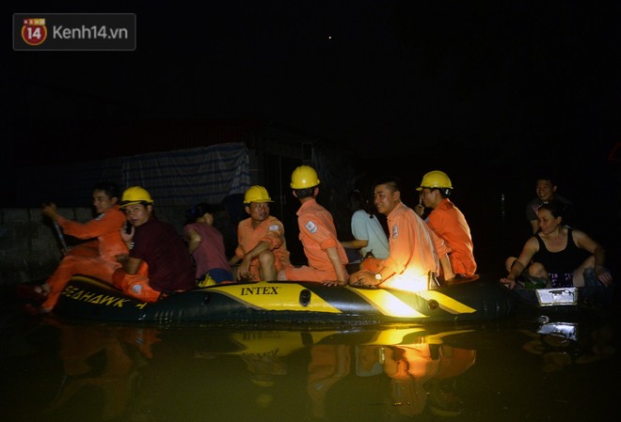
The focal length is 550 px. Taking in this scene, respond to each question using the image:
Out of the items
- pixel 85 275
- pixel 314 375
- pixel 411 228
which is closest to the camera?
pixel 314 375

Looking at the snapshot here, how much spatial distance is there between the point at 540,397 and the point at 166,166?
1307cm

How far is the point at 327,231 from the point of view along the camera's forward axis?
5590 millimetres

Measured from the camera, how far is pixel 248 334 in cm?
535

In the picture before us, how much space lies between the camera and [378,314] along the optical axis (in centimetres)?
548

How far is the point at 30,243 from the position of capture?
9.27 m

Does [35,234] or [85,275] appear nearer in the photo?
[85,275]

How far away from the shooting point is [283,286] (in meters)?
5.81

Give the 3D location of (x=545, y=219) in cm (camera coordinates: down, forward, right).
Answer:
(10, 621, 268)

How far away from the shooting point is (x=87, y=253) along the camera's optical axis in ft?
22.5

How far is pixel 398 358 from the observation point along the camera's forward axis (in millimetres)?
4309

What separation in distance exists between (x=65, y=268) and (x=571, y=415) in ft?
18.5

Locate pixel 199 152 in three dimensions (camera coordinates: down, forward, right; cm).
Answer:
(-157, 1470, -301)

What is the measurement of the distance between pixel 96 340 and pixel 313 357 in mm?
2218

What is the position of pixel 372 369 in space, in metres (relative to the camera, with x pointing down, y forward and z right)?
(1.18, 4.04, 0.46)

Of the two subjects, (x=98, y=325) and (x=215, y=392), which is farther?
(x=98, y=325)

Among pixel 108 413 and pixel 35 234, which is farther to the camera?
pixel 35 234

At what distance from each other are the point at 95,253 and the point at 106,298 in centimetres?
107

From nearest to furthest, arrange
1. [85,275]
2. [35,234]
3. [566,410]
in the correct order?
[566,410], [85,275], [35,234]

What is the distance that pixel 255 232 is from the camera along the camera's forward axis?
6488 mm

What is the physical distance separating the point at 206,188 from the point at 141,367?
1058 cm

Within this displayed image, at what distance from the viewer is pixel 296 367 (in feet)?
13.6

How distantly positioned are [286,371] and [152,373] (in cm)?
101
